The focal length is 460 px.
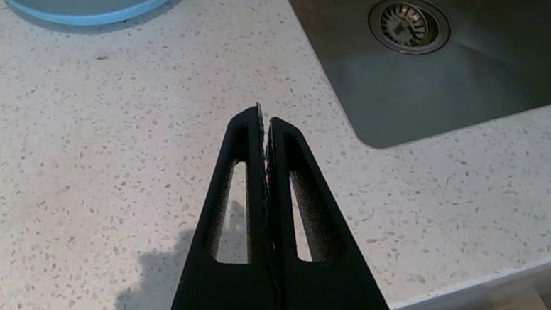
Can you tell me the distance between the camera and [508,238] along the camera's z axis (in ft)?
1.021

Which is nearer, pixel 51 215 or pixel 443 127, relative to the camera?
pixel 51 215

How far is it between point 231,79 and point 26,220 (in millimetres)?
178

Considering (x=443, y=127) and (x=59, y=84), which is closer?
(x=59, y=84)

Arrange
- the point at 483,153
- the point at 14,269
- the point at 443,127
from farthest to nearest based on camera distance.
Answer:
1. the point at 443,127
2. the point at 483,153
3. the point at 14,269

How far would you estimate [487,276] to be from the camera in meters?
0.298

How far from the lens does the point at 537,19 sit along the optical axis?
29.04 inches

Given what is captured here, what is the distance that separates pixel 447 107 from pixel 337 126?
363 mm

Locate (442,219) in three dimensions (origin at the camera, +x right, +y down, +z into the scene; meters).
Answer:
(0.106, 0.041, 0.314)

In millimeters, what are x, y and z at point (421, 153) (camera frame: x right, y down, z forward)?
(100, -1, 337)

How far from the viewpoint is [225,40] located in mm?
378

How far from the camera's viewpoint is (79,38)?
1.202 feet

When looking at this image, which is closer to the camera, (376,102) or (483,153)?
(483,153)

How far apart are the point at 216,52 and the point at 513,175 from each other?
22.9cm

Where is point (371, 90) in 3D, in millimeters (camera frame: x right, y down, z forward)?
(129, -89, 659)

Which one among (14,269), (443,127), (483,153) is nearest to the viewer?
(14,269)

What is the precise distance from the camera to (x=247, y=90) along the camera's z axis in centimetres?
35.4

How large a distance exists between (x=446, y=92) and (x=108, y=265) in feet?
1.748

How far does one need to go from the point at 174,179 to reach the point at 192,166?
0.62 inches

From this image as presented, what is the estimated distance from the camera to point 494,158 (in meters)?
0.340

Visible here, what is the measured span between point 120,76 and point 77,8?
3.34 inches

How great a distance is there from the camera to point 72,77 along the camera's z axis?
0.346 metres

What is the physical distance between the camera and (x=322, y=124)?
1.127ft
